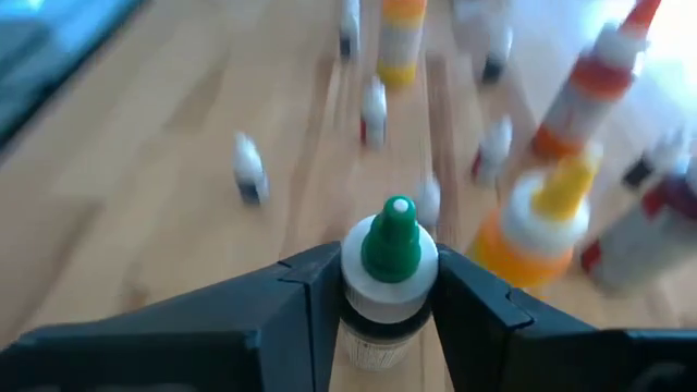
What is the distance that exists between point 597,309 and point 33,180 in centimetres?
38.3

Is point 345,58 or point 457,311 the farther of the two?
point 345,58

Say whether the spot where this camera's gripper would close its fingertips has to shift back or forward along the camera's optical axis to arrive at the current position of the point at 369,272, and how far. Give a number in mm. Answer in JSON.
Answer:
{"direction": "back", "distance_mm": 19}

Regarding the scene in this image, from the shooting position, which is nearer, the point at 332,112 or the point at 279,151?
the point at 279,151

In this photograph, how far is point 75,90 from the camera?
311 millimetres

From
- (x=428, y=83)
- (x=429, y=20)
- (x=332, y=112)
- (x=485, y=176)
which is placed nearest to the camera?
(x=485, y=176)

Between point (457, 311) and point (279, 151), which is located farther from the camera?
point (279, 151)

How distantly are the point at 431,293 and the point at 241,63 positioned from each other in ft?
1.046

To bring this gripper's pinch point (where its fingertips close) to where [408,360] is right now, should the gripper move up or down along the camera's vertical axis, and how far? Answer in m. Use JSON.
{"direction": "down", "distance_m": 0.068}

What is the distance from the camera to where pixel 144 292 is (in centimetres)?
20.4

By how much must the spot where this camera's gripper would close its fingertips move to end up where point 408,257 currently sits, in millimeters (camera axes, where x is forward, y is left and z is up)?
(-23, -3, 4)

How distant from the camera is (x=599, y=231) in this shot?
23.4cm

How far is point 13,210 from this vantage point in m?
0.236

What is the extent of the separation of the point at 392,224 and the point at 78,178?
0.890ft

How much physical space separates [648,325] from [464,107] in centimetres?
20.0

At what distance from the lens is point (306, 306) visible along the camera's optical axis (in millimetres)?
64

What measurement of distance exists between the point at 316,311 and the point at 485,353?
1.29 inches

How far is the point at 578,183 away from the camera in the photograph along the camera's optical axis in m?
0.107

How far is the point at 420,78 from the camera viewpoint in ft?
1.087

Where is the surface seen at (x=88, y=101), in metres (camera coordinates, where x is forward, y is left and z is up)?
(0.303, 0.231, 0.083)

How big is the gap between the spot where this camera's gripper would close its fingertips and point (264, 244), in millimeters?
134

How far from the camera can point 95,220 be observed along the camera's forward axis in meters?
0.232

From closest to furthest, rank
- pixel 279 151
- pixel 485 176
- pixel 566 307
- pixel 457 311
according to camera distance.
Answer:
pixel 457 311 < pixel 566 307 < pixel 485 176 < pixel 279 151

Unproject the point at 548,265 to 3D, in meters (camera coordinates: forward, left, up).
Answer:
(0.128, -0.070, -0.025)

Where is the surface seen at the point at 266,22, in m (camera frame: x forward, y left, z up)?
(0.388, 0.098, 0.193)

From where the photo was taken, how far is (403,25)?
0.902ft

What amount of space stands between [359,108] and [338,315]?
0.239 meters
